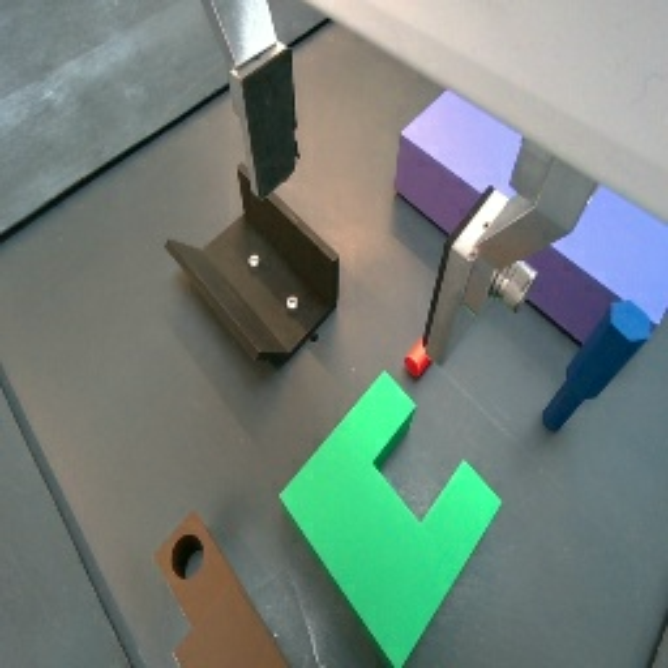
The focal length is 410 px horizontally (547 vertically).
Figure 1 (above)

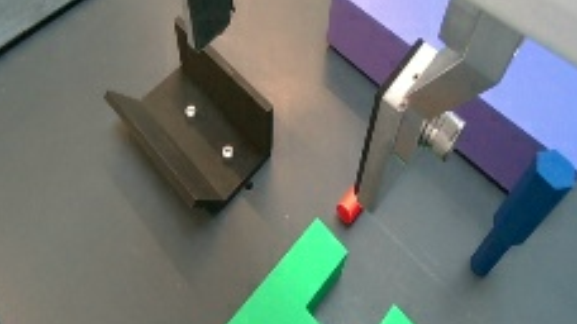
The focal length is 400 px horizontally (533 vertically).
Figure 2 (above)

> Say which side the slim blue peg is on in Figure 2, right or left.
right
